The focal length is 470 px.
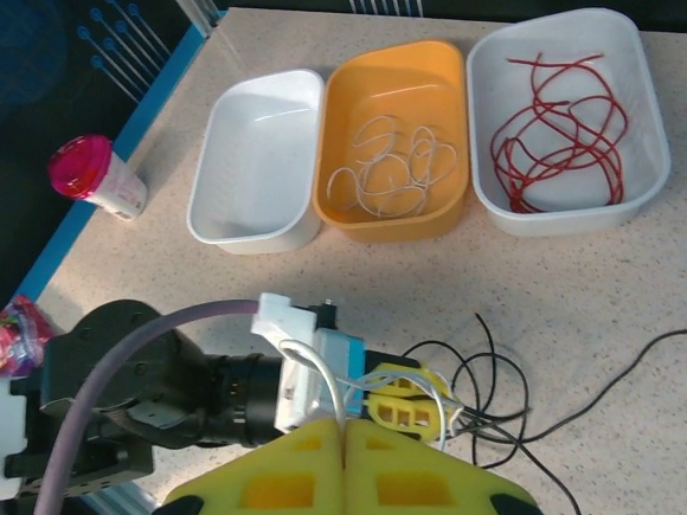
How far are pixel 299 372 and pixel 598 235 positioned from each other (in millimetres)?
369

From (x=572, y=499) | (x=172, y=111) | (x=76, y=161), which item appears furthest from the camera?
(x=172, y=111)

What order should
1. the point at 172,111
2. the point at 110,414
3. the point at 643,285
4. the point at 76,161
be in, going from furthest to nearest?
the point at 172,111, the point at 76,161, the point at 643,285, the point at 110,414

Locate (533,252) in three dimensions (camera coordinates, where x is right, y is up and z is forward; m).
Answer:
(0.192, 0.005, 0.469)

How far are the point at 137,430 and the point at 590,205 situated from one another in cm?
44.4

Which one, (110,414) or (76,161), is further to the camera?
(76,161)

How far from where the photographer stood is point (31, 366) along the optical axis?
609 millimetres

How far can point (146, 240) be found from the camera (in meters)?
0.657

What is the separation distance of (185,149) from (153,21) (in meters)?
0.273

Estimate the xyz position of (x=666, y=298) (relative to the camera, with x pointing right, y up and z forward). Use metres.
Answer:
(0.288, -0.037, 0.412)

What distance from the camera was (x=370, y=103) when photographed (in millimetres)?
613

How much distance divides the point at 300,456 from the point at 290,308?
0.157 meters

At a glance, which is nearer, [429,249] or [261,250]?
[429,249]

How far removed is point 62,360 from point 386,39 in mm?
602

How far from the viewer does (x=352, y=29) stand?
2.292 ft

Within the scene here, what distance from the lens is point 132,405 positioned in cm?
21.7

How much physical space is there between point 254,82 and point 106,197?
0.829 feet

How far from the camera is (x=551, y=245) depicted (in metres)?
0.466

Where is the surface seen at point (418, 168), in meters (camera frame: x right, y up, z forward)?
(0.088, 0.104, 0.550)

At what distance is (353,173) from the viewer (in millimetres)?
576

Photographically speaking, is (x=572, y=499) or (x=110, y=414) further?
(x=572, y=499)

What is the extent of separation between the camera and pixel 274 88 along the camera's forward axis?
2.070 feet

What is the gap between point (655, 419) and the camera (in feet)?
1.236
